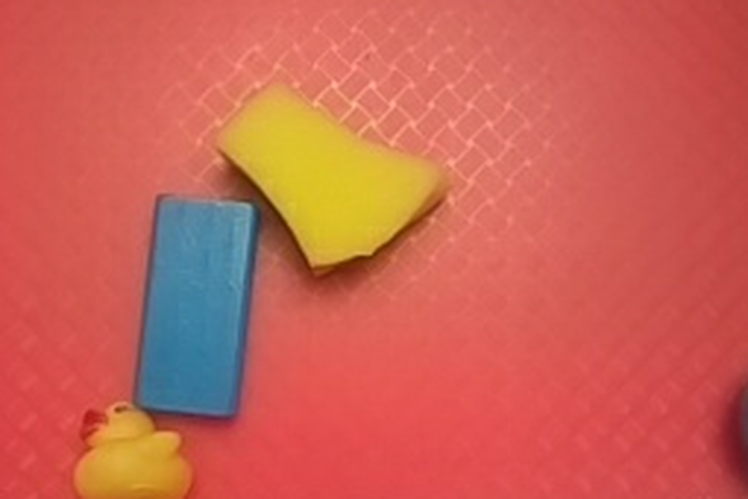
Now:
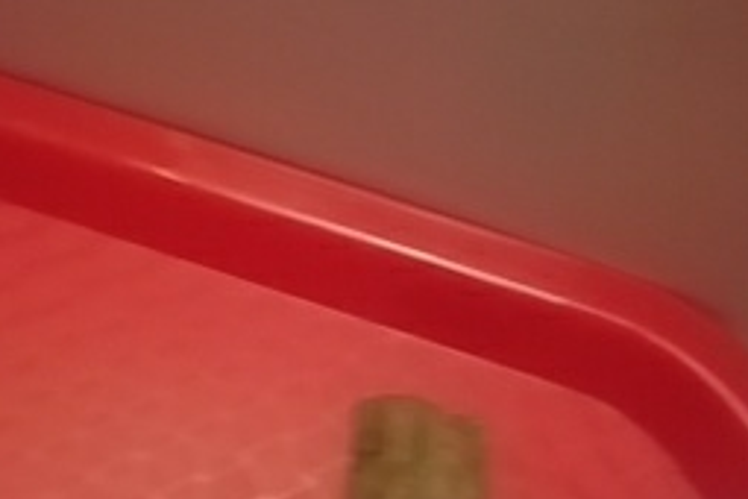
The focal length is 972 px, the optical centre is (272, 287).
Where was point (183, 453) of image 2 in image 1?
out of view
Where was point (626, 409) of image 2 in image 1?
out of view
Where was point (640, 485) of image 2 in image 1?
out of view
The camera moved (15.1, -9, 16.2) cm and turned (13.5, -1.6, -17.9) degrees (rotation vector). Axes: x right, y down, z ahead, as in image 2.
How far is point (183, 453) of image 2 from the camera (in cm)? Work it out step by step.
In image 1: out of view, so can't triangulate
Depth ≈ 18.0 cm
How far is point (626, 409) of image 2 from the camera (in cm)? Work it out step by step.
In image 1: out of view, so can't triangulate
Depth ≈ 18.2 cm
